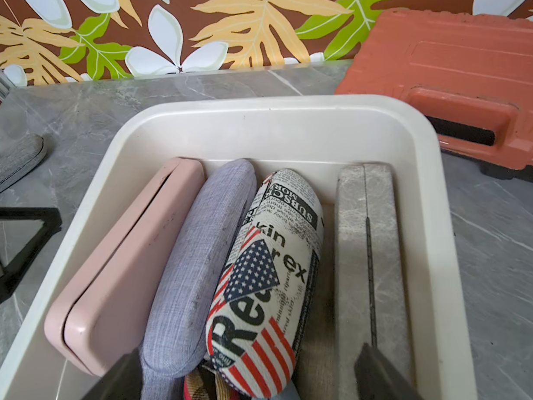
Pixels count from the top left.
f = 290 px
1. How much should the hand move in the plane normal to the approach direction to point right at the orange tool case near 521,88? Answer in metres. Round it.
right 0.29 / up 0.05
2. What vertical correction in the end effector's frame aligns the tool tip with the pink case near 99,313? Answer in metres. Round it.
down 0.04
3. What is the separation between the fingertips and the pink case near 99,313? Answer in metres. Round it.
0.11
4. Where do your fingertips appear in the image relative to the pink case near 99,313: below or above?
below
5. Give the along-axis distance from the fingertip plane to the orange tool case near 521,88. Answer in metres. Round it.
0.26
